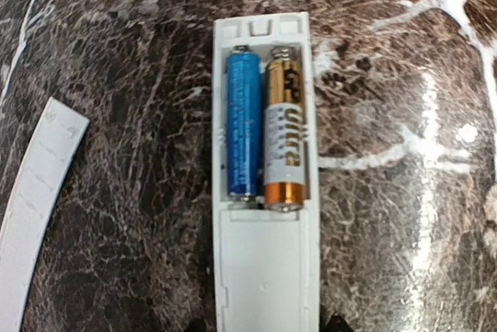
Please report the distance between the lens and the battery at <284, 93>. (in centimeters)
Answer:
Roughly 8.4 cm from the viewpoint.
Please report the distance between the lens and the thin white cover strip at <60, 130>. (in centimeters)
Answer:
Roughly 11.8 cm from the viewpoint.
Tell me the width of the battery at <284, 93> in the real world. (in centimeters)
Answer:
Roughly 1.0 cm.
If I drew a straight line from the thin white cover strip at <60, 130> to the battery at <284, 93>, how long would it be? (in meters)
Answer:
roughly 0.099 m
